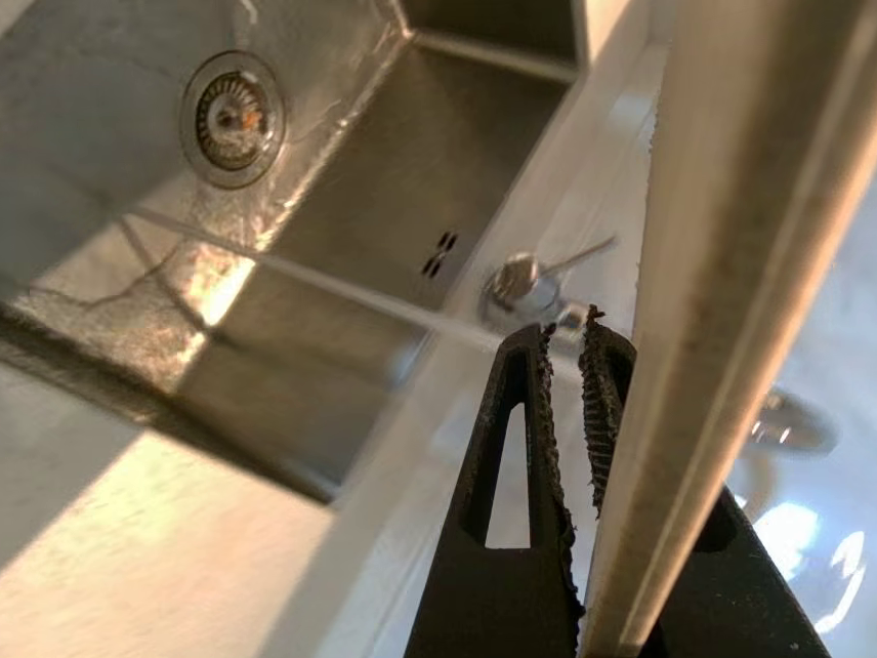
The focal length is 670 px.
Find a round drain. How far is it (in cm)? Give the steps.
Location: (234, 111)
Opposite edges: (232, 51), (232, 188)
Span in the image = 188 - 51 = 137 px
True span: about 10.4 cm
Depth = focal length * true span / span in the image = 670 * 10.4 / 137 = 50.9 cm
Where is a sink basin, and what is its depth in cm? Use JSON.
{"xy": [230, 355], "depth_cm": 57.8}
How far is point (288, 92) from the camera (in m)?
0.565
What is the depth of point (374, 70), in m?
0.639
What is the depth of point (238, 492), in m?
0.390
